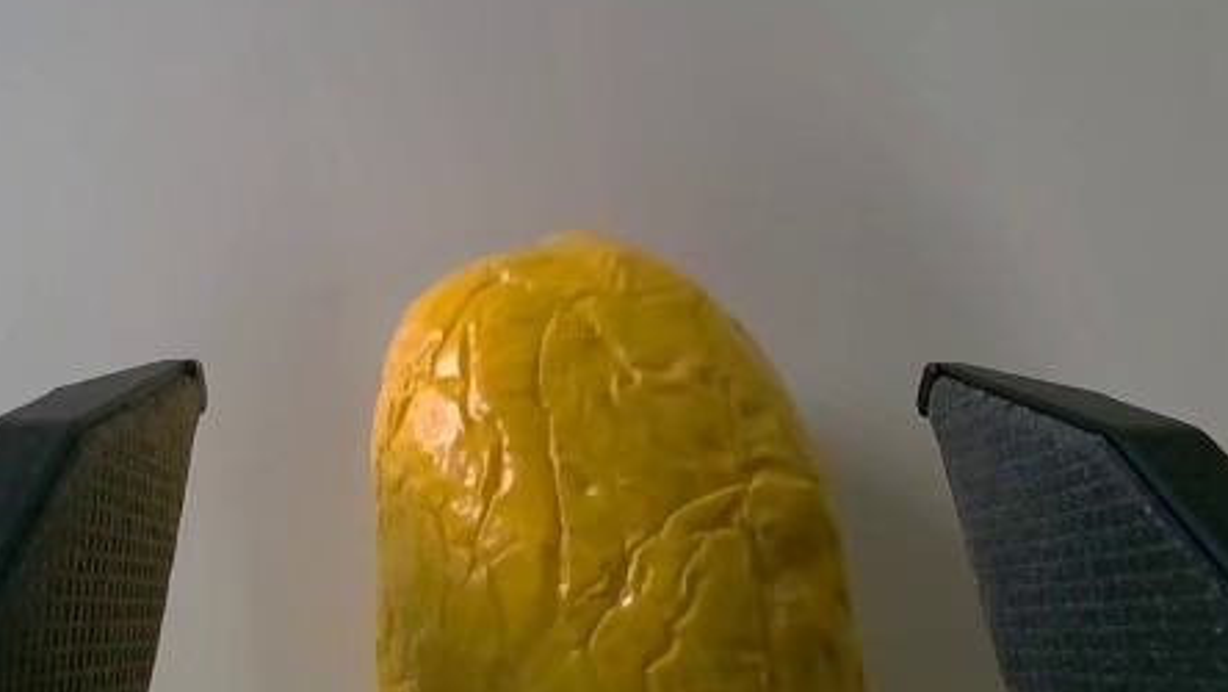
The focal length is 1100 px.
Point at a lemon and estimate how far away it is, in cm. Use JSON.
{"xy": [620, 676], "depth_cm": 8.6}
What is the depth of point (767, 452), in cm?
9.7
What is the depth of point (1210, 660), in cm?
6.3
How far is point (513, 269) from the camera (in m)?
0.11
